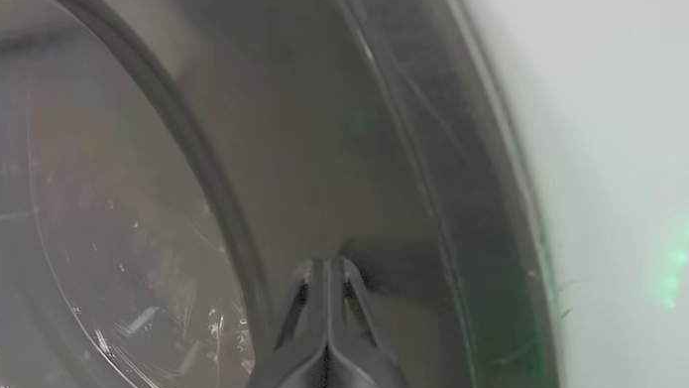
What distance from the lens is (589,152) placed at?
10.5 centimetres

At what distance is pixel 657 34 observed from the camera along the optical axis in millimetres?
89

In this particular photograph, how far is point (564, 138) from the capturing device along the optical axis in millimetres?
107

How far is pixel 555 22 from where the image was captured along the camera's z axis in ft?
0.323
